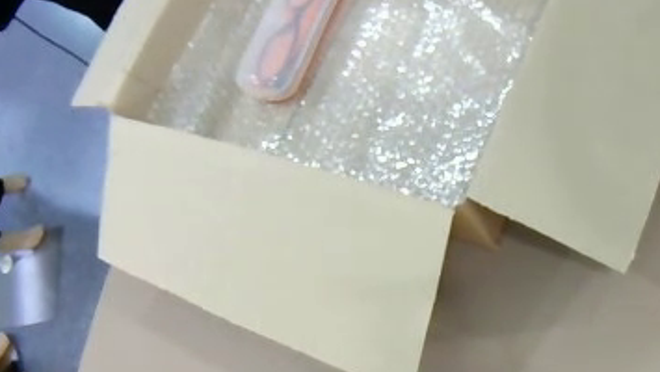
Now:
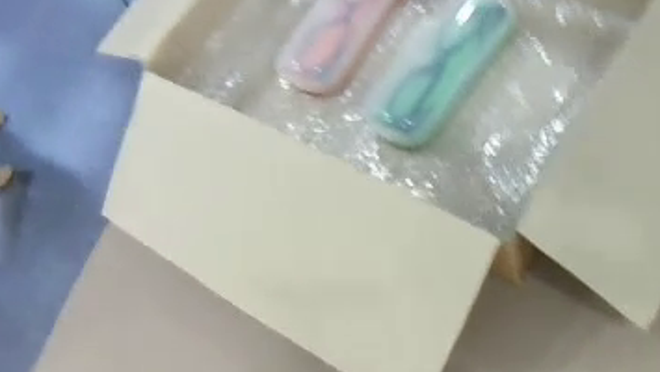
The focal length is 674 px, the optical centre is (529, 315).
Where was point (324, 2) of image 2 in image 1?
[273, 12]
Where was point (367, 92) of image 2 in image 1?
[326, 89]
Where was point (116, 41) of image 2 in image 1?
[84, 93]
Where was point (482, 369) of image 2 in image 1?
[476, 340]
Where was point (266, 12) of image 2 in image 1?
[221, 34]
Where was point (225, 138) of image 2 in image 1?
[192, 164]
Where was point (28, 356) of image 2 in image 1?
out of view
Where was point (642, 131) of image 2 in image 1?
[586, 72]
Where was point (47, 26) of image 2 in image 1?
[52, 86]
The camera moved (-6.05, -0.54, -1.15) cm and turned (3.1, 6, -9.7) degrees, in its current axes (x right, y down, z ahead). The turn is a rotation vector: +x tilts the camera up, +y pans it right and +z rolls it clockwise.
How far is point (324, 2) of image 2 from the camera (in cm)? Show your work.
Match in image 1: (273, 12)
Lens distortion: too large to triangulate
Depth ~ 55.6 cm
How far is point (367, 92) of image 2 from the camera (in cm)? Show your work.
Match in image 1: (326, 89)
Lens distortion: too large to triangulate
Depth ~ 55.8 cm
